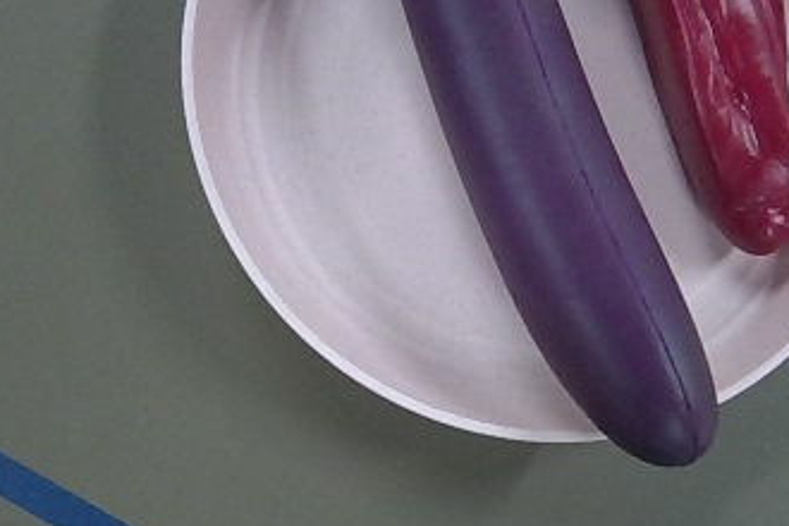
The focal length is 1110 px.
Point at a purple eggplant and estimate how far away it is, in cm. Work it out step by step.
Position in the image: (575, 249)
Opposite edges: (446, 132), (584, 79)
Apparent span = sqrt((584 - 446)**2 + (132 - 79)**2) = 148 px
Actual span ~ 3.7 cm
Distance from the camera = focal length * actual span / apparent span = 1110 * 3.7 / 148 = 27.8 cm
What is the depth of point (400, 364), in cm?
29.8
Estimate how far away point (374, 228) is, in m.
0.31
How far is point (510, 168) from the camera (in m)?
0.27
